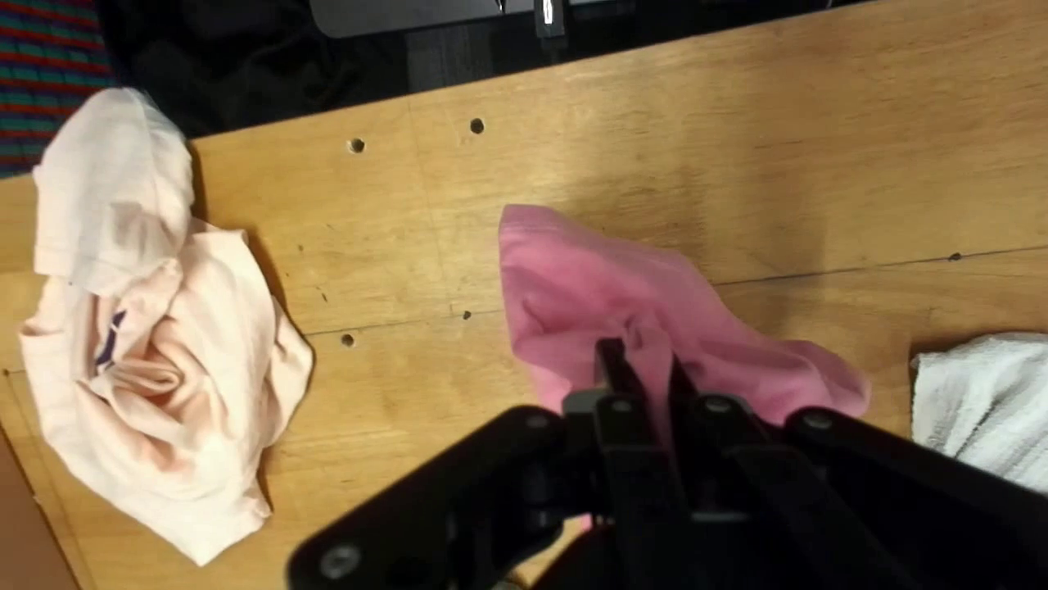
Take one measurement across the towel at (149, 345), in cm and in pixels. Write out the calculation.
Actual size ≈ 30.3 cm
Opposite edges: (36, 167), (262, 521)
Size in the image = √((262 − 36)² + (521 − 167)²) = 420 px
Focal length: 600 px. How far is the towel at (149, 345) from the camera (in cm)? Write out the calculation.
Depth = focal length × actual size ÷ size in the image = 600 × 30.3 ÷ 420 = 43.3 cm
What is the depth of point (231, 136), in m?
0.40
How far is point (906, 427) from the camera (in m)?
0.37
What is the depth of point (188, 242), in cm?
40.4
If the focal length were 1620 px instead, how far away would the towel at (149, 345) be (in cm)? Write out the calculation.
Depth = focal length × actual size ÷ size in the image = 1620 × 30.3 ÷ 420 = 116.9 cm
